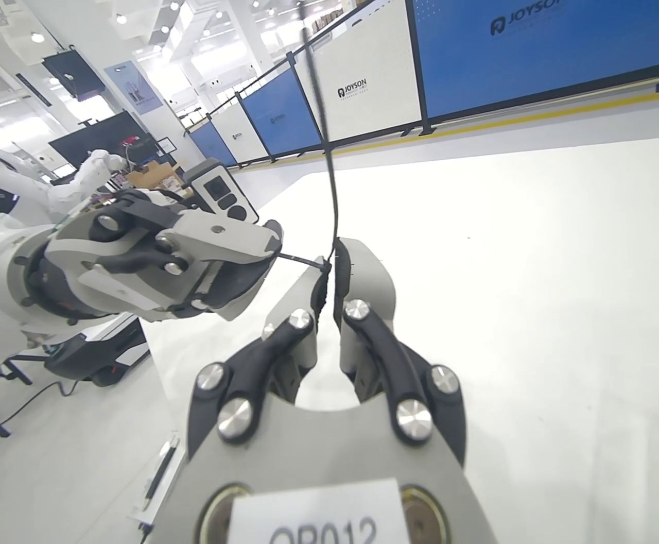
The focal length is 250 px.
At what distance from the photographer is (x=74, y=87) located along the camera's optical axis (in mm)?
3406

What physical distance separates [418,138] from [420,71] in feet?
1.635

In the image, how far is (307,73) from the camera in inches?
98.96

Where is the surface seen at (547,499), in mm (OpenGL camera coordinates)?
(115, -131, -124)

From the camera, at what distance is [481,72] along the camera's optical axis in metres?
1.743

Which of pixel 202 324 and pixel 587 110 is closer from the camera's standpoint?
pixel 202 324

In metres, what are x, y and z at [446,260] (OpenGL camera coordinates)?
(0.135, -0.002, -0.278)

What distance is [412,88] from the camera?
2073 millimetres

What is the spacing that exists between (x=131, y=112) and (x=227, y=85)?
199.4 centimetres

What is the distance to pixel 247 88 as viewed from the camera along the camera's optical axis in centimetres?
312.5

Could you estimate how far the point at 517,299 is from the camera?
0.697 ft

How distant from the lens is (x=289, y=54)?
8.186 ft

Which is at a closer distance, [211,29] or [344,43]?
[344,43]

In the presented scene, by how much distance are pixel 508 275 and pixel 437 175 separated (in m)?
0.256

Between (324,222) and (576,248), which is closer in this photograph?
(576,248)

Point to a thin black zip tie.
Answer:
(334, 197)

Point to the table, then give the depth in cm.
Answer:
(515, 231), 27.0 cm

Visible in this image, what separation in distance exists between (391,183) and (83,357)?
1.725m

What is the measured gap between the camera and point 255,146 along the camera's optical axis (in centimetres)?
389.1
